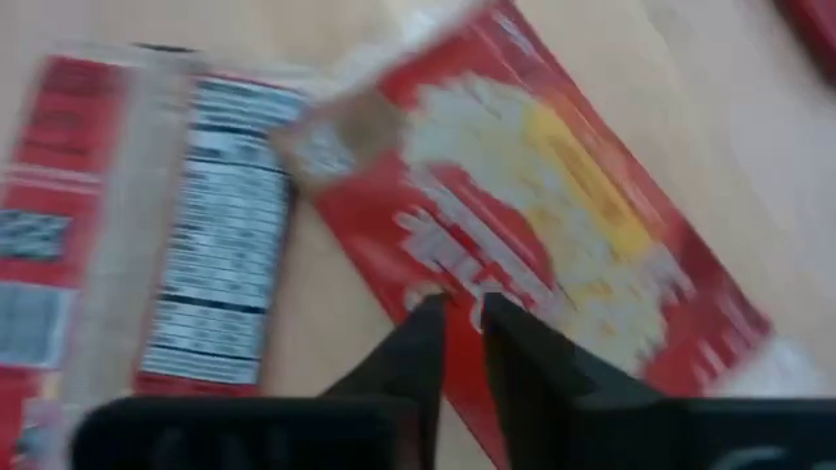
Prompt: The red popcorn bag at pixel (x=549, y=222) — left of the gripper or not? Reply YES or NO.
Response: NO

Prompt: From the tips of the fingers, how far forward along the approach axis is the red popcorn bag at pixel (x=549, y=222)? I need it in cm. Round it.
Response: about 4 cm

